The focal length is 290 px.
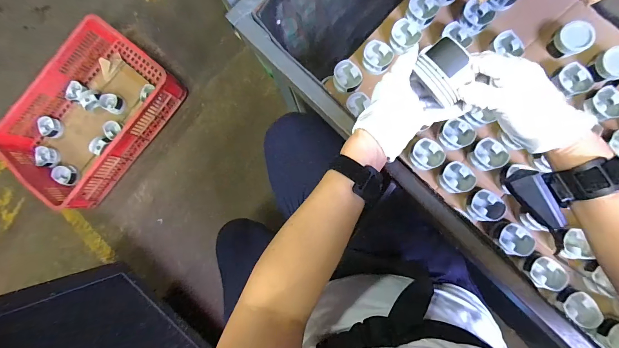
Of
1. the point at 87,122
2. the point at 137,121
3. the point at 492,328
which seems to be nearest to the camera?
the point at 492,328

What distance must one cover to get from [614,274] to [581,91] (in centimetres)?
60.3

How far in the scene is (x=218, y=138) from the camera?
1055mm

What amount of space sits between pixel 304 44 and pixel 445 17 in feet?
1.547

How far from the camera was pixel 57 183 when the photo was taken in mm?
1082

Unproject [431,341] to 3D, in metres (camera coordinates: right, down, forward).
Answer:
(0.121, 0.169, 0.296)

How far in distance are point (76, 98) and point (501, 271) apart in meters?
1.426

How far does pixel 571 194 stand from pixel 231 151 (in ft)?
3.092

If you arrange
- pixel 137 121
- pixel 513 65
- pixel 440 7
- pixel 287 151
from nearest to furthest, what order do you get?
pixel 513 65 < pixel 287 151 < pixel 440 7 < pixel 137 121

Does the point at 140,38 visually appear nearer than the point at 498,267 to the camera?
No

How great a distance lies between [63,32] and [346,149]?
157.2cm

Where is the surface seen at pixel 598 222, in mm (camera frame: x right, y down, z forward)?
(299, 50, 309)

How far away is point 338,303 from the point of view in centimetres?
37.1

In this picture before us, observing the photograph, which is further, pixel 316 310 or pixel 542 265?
pixel 542 265

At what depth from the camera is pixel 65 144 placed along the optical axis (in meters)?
1.135

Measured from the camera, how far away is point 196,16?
113.9 centimetres

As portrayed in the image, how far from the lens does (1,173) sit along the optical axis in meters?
1.160

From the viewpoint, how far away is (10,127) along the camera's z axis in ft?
3.357

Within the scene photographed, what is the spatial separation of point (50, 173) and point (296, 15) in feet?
3.648

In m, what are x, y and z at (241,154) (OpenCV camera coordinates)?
(-0.257, -0.073, 1.072)

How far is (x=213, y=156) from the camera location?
106.1 centimetres

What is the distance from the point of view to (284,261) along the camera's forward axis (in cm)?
28.6

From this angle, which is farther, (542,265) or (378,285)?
(542,265)
